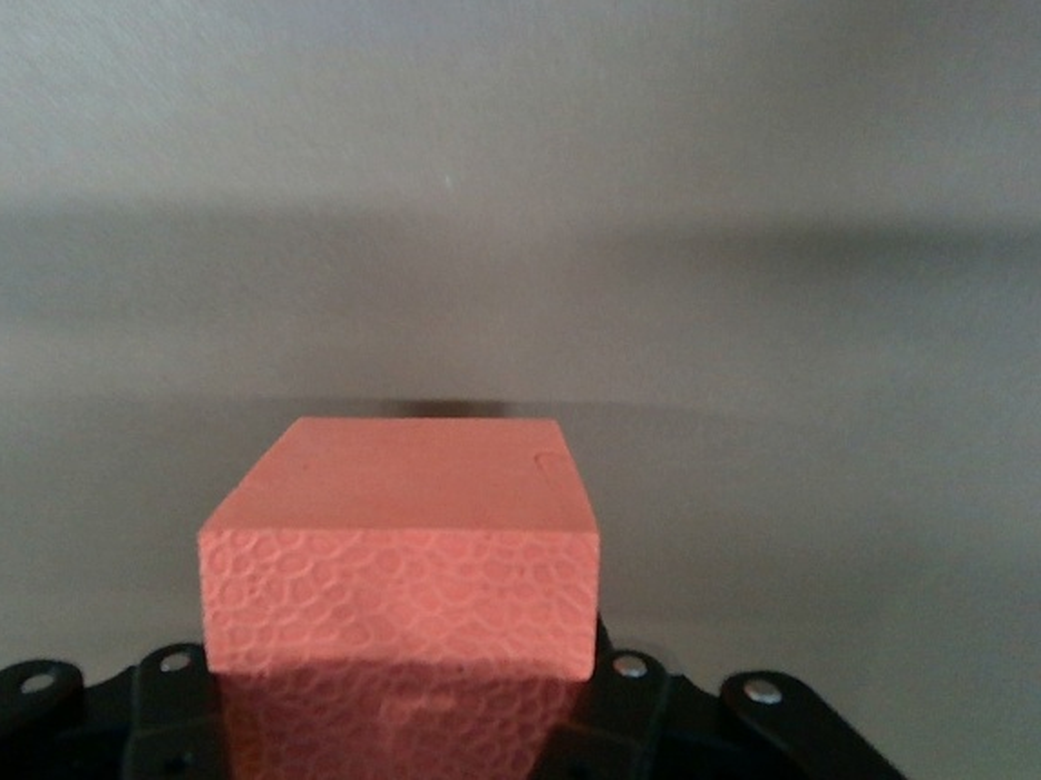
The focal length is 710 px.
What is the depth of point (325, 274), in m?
0.173
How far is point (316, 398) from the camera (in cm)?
18.3
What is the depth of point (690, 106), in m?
0.160
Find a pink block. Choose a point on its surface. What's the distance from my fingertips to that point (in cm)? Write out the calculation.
Where the fingertips would meet: pixel (422, 618), depth: about 16.4 cm
Pink block: pixel (401, 566), depth: about 10.4 cm
Forward = object depth - fingertip depth = 10.4 - 16.4 = -6.0 cm
Right of the fingertips: about 0.1 cm
Down from the fingertips: about -3.1 cm
Total distance = sqrt(forward^2 + right^2 + down^2) = sqrt((-6.0)^2 + 0.1^2 + (-3.1)^2) = 6.8 cm
